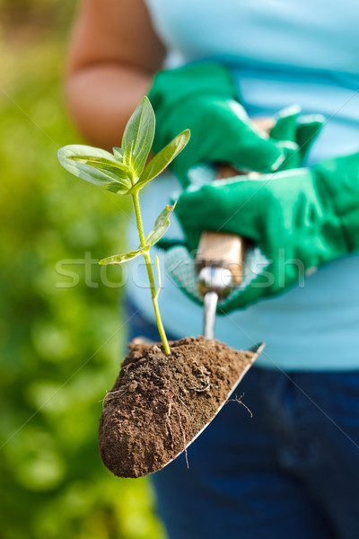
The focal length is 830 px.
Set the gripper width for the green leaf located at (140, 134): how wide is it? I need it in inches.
0.7 inches
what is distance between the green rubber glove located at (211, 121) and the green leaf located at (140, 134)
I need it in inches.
8.1 inches
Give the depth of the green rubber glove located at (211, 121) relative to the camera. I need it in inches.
26.8 inches
